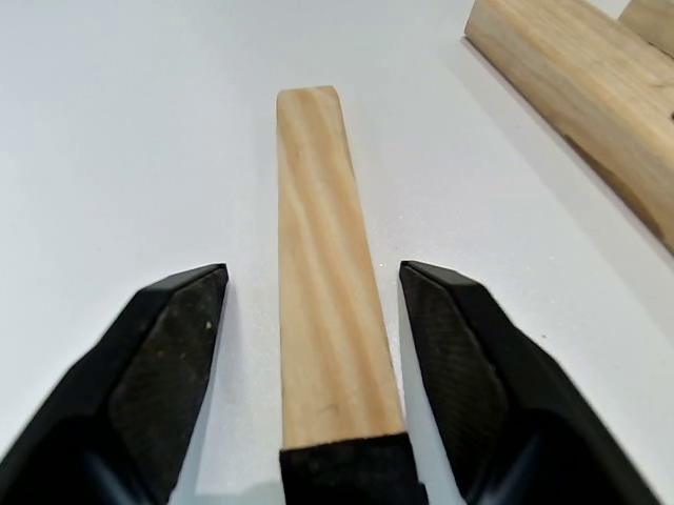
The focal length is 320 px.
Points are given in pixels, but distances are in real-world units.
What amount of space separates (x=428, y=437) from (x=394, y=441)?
22mm

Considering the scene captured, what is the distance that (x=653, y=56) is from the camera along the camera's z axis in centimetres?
13.3

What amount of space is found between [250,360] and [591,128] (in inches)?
6.07

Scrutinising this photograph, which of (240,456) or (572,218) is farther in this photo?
(572,218)

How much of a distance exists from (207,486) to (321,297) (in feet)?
0.181

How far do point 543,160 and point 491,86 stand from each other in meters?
0.049

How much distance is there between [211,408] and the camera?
0.291 ft

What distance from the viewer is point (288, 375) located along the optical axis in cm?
7.6

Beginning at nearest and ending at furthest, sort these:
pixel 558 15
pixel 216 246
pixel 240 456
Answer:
pixel 240 456 → pixel 216 246 → pixel 558 15

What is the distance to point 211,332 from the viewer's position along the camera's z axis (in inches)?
3.50

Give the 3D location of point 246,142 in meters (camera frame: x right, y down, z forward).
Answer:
(-0.035, -0.051, 0.134)

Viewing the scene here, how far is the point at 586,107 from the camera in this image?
0.126 metres

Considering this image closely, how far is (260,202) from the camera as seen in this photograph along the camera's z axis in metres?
0.121

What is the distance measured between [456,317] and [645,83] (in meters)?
0.139

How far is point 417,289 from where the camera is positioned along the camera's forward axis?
0.088 metres

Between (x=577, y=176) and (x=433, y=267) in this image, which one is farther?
(x=577, y=176)

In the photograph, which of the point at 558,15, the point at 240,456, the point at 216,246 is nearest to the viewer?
the point at 240,456

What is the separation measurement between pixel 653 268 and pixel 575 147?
5.8cm

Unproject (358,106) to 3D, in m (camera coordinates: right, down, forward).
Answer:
(0.012, -0.071, 0.144)

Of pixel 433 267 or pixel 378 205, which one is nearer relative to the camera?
pixel 433 267

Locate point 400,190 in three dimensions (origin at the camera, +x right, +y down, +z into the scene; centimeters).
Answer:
(2.7, -2.8, 12.3)

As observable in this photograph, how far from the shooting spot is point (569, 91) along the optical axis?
13.0 cm

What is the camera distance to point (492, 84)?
0.504 feet
